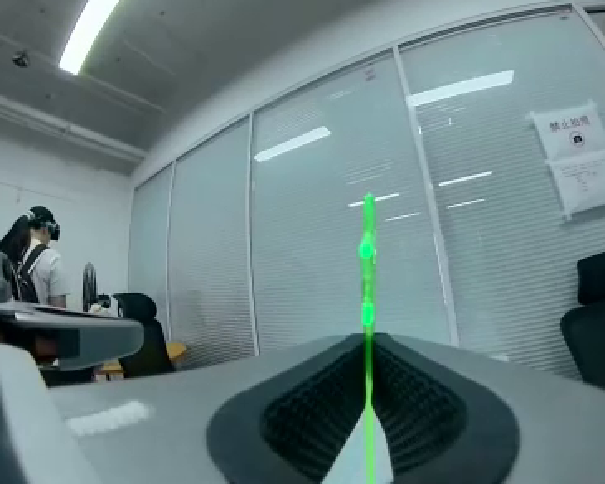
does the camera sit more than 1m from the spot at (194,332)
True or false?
True

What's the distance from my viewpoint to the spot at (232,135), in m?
About 1.955m

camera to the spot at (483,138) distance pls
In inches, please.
About 34.1in

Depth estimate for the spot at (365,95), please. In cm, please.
About 125.3cm

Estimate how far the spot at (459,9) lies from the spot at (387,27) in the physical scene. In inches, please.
About 19.0in

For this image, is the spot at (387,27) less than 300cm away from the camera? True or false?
True

